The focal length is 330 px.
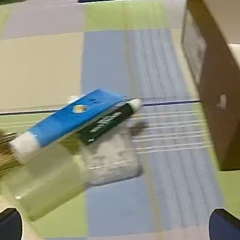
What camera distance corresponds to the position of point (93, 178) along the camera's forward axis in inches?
12.97

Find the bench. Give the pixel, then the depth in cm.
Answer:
(40, 60), 47.4 cm

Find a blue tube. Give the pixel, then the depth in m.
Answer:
(71, 121), 0.341 m

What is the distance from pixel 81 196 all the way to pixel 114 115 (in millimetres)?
92

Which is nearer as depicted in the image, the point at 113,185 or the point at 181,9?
the point at 113,185

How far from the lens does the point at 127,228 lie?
0.992 ft

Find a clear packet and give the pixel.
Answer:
(113, 161)

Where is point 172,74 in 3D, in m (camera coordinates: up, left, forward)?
(0.065, -0.074, 0.456)

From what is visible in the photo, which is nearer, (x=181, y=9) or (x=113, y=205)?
(x=113, y=205)

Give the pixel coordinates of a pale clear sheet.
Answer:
[49, 181]

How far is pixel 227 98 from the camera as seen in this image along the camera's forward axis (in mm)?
317

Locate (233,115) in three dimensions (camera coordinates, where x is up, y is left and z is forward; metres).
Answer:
(0.005, -0.110, 0.302)

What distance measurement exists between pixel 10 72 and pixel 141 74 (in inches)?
7.49

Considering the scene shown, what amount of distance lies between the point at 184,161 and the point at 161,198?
0.186ft

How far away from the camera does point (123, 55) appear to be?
48.1 cm

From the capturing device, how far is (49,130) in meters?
0.33

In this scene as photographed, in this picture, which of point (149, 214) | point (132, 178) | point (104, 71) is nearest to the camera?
point (149, 214)

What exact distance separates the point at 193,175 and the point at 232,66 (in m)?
0.12

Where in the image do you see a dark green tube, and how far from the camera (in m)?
(107, 124), 0.343 m

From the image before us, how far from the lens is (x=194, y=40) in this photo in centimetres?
42.3

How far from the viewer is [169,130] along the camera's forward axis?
1.272ft

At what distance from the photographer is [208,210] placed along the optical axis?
31.5 centimetres
